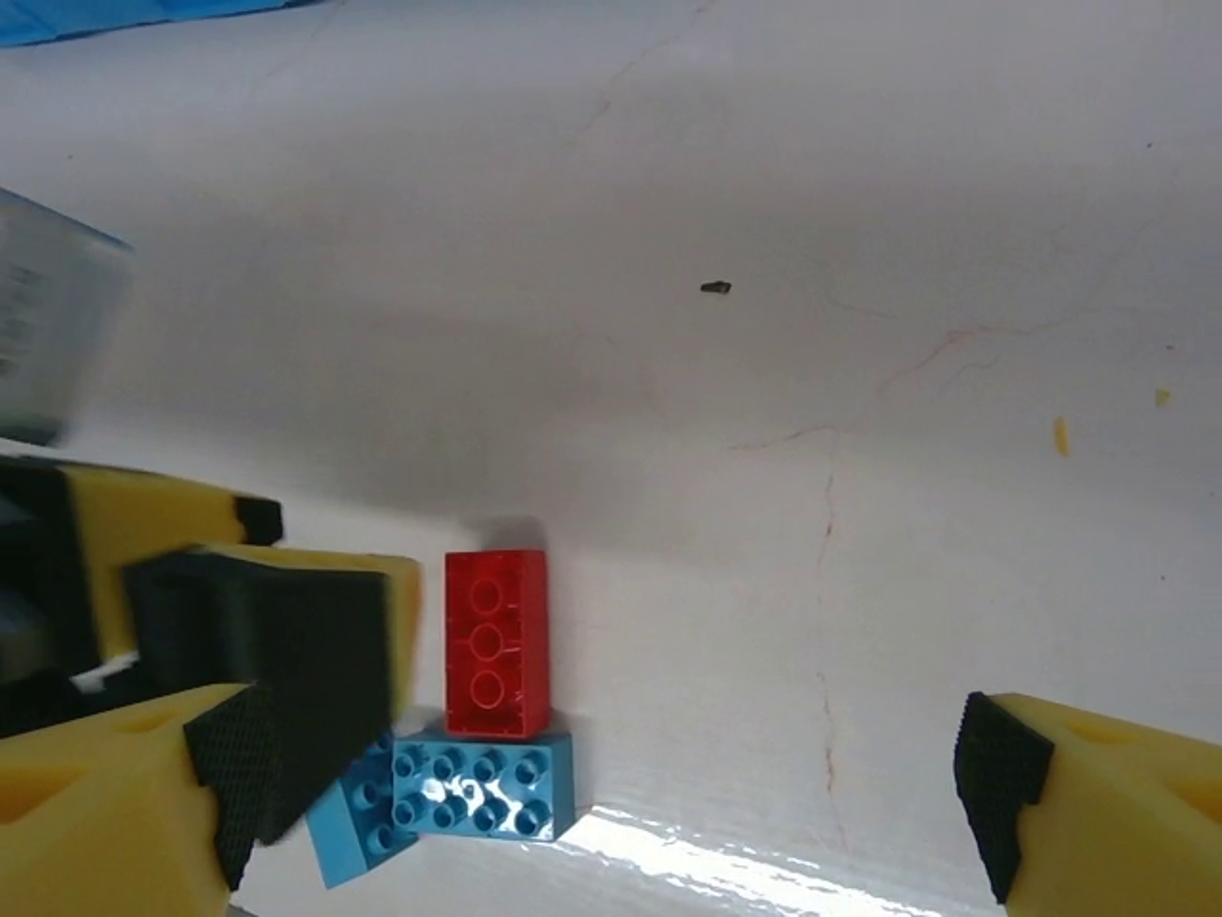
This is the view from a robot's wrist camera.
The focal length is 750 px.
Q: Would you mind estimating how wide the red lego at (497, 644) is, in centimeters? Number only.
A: 3.7
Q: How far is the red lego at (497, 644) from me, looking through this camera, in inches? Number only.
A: 10.3
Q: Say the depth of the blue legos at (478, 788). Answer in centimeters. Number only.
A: 25.8
